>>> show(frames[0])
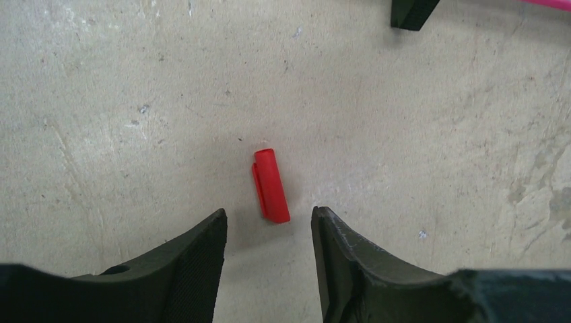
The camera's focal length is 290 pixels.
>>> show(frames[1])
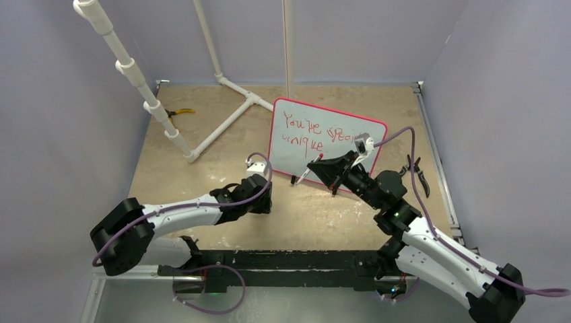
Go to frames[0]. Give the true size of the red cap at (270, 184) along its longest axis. 43 millimeters
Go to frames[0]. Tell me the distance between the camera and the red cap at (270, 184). 157 millimeters
